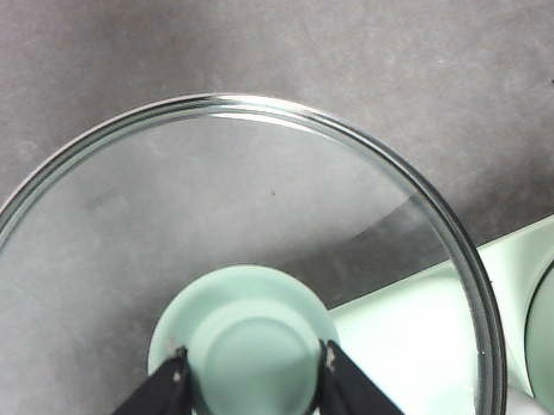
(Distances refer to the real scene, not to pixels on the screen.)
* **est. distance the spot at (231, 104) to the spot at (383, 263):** 23.4 centimeters
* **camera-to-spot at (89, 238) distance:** 35.0 centimeters
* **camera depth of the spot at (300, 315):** 11.7 centimeters
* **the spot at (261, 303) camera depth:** 11.5 centimeters
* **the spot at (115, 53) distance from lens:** 37.8 centimeters
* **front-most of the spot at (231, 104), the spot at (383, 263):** the spot at (231, 104)
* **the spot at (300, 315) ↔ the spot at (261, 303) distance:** 0.9 centimeters
